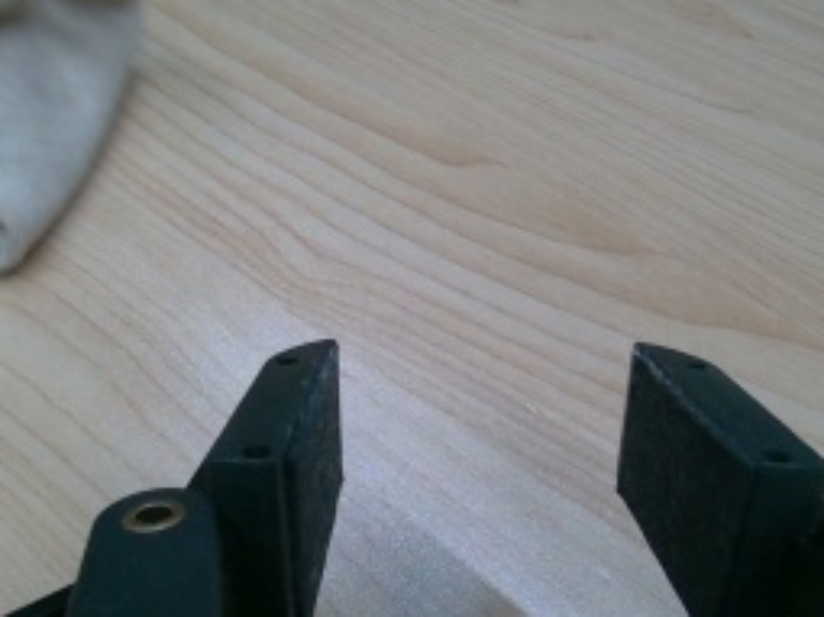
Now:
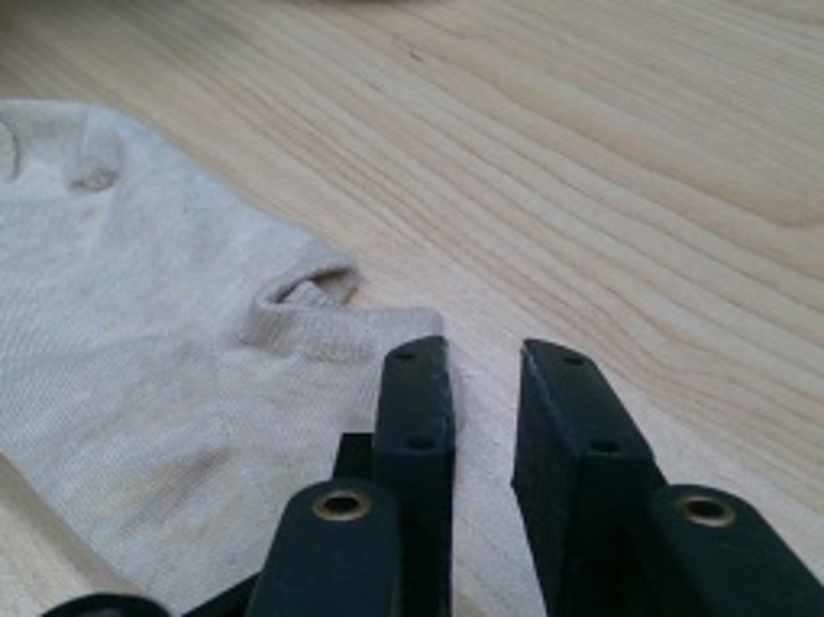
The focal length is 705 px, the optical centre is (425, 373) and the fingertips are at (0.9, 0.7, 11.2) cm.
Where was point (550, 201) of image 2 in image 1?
[226, 134]
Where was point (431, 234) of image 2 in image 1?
[95, 159]
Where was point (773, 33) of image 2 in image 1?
[470, 7]
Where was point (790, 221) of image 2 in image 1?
[451, 160]
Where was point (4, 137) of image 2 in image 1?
out of view
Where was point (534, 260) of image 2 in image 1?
[197, 185]
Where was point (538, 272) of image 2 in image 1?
[198, 196]
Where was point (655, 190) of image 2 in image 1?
[332, 129]
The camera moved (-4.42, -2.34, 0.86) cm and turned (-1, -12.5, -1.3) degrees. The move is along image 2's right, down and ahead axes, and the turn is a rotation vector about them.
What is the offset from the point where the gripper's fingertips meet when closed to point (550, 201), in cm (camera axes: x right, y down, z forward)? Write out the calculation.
In image 1: (226, 134)
Lens distortion: small
With the camera's turn undone = (226, 134) rotated by (1, 12.5, 1.3) degrees = (389, 126)
Disparity in x = 389 - 550 = -161 px
Pixels from centre = 389 - 425 = -36 px
Depth = (focal length × move right - pixels from centre × move ahead) / disparity = (705 × (-4.42) - (-36) × 0.86) / (-161) = (-3116.1 - (-30.96)) / (-161) = -3085.14 / (-161) = 19.2 cm
Right of the camera = (x - centre x) × depth / focal length = (550 - 425) × 19.2 / 705 = 3.4 cm
Down from the camera = (y - centre y) × depth / focal length = (201 - 373) × 19.2 / 705 = -4.7 cm
From the fingertips = (right, down, depth) - fingertips = (3.4, -4.7, 19.2) - (0.9, 0.7, 11.2) = (2.5, -5.4, 8.0) cm
Between the fingers? no
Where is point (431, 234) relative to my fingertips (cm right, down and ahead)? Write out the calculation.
In image 1: (95, 159)
Lens distortion: small
With the camera's turn undone = (95, 159) rotated by (1, 12.5, 1.3) degrees = (271, 156)
Disparity in x = 271 - 431 = -160 px
Pixels from centre = 271 - 425 = -154 px
Depth = (focal length × move right - pixels from centre × move ahead) / disparity = (705 × (-4.42) - (-154) × 0.86) / (-160) = (-3116.1 - (-132.44)) / (-160) = -2983.66 / (-160) = 18.6 cm
Right of the camera = (x - centre x) × depth / focal length = (431 - 425) × 18.6 / 705 = 0.2 cm
Down from the camera = (y - centre y) × depth / focal length = (234 - 373) × 18.6 / 705 = -3.7 cm
From the fingertips = (right, down, depth) - fingertips = (0.2, -3.7, 18.6) - (0.9, 0.7, 11.2) = (-0.7, -4.4, 7.4) cm
Between the fingers? no
